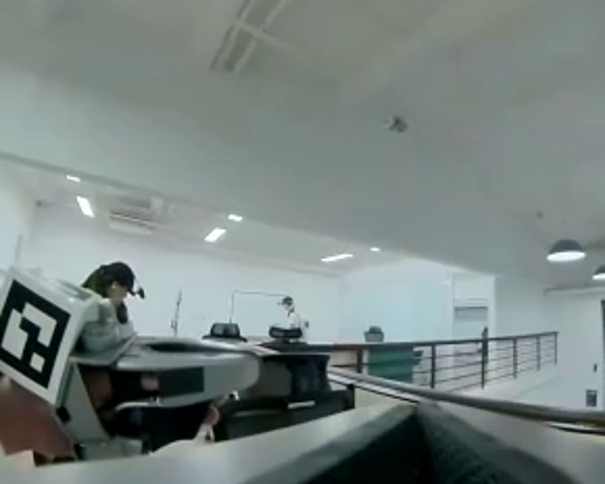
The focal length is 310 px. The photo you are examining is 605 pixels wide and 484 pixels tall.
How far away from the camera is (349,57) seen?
8.834 ft

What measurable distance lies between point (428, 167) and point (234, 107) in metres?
2.343

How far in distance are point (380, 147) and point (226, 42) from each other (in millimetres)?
1906

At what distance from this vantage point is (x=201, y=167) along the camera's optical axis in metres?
2.789

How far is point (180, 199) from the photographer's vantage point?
271.3cm

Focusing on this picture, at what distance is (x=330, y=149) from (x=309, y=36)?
111.4cm

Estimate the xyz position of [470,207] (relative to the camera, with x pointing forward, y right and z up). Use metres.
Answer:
(3.932, 2.293, 0.502)

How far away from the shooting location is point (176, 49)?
9.020ft

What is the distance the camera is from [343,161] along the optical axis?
10.799ft

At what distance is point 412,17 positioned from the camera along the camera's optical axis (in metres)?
2.117

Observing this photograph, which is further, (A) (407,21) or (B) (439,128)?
(B) (439,128)

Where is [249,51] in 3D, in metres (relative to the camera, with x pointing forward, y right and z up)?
(2.591, -0.535, 1.600)

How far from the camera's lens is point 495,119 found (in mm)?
2812

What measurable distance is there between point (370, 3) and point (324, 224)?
2.034 meters

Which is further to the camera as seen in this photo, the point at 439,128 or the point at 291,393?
the point at 439,128

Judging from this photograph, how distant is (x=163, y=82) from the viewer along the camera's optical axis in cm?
272.0

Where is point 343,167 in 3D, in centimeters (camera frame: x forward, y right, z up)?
(329.6, 40.2, 78.0)

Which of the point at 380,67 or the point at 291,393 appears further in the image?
the point at 380,67

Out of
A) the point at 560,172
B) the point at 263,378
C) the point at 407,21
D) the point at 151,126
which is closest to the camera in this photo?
the point at 263,378

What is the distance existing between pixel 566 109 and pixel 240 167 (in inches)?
128.47

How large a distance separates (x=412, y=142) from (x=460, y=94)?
38.36 inches

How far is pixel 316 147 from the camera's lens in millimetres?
3200

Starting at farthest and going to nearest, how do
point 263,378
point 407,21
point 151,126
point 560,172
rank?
point 560,172, point 151,126, point 407,21, point 263,378
